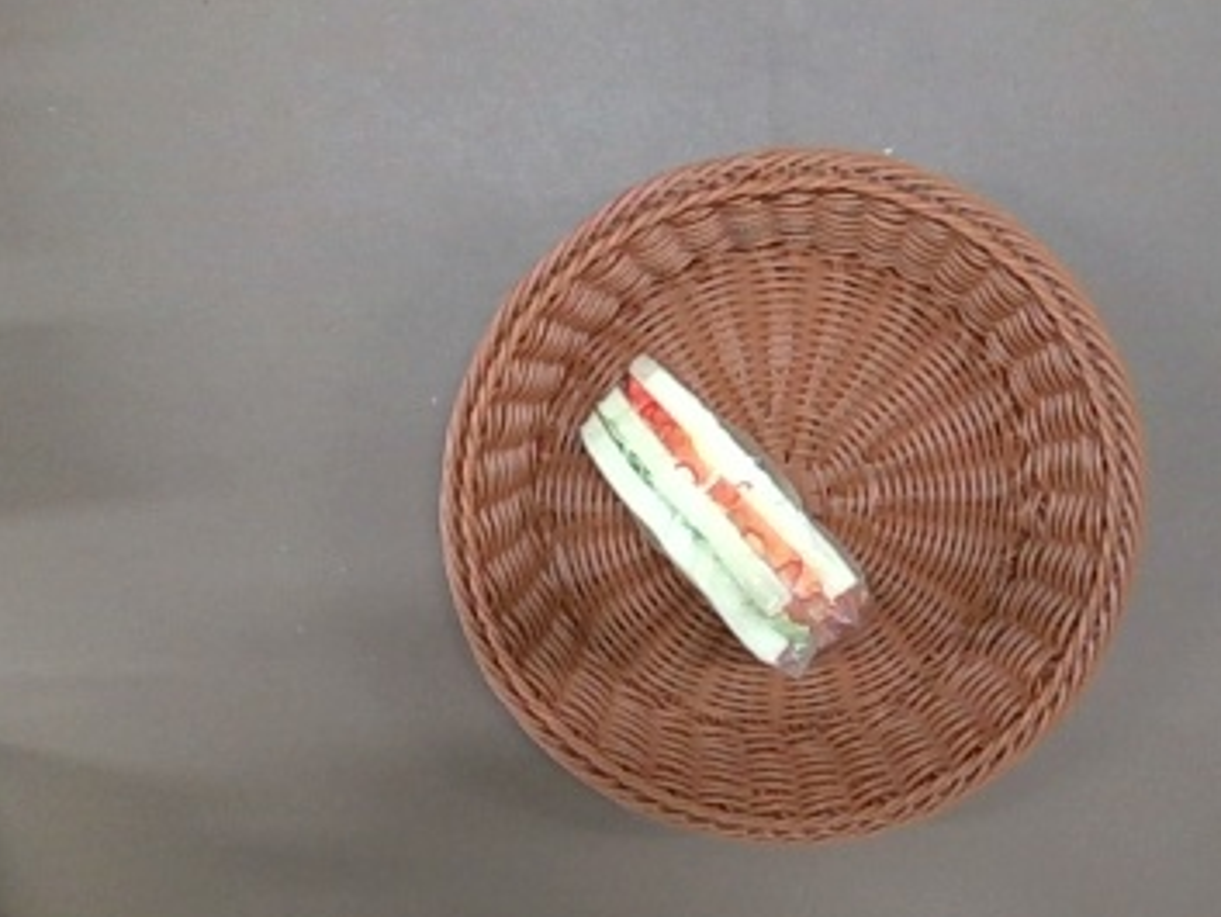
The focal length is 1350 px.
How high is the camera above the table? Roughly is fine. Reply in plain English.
The camera is at 61 centimeters.
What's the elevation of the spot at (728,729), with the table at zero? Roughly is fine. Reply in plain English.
Its height is 2 centimeters.
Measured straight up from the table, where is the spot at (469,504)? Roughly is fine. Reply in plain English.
Its height is 5 centimeters.
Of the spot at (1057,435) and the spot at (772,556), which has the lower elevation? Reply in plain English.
It's the spot at (1057,435).
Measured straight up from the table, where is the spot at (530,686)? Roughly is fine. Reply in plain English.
Its height is 5 centimeters.
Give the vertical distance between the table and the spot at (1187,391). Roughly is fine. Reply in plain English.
It's 0 centimeters up.
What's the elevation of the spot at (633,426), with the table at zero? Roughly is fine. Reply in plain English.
Its height is 4 centimeters.
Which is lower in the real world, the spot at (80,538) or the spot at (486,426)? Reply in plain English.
It's the spot at (80,538).
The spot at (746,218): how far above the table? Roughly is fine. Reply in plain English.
Its height is 4 centimeters.
